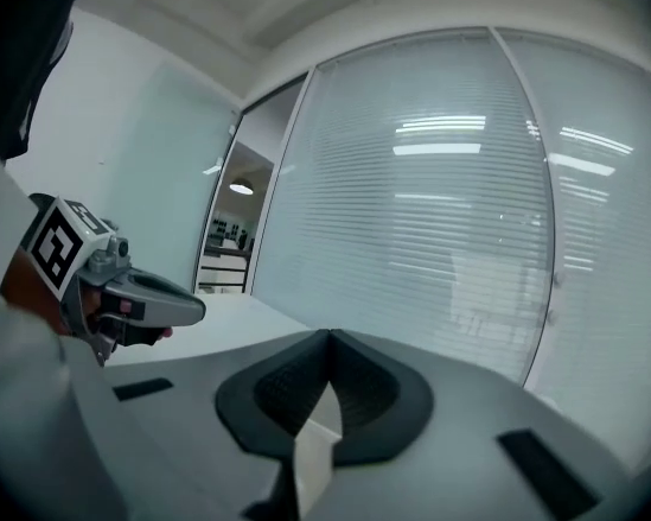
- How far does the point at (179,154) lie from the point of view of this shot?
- approximately 104 cm
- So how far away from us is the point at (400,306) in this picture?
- approximately 49 cm
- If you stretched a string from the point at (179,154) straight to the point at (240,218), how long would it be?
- approximately 209 cm
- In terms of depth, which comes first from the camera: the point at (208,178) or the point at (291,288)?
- the point at (291,288)
